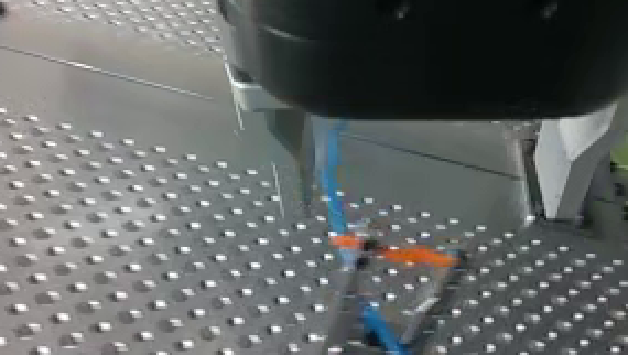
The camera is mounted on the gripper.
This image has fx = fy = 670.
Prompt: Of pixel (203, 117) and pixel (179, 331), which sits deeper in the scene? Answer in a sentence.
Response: It would be pixel (203, 117).

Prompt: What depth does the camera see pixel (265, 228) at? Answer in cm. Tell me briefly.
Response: Looks like 40.8 centimeters.

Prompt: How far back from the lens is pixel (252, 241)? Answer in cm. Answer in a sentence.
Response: I'd estimate 39.8 centimeters.

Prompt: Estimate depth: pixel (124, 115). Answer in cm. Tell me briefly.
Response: Roughly 46.5 centimeters from the viewpoint.

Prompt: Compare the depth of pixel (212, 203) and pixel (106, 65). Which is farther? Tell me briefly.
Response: Looks like pixel (106, 65).

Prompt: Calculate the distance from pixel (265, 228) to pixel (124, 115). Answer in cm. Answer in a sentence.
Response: I get 13.4 centimeters.

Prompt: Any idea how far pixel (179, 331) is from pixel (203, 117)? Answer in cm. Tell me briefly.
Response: About 18.2 centimeters, straight-line.

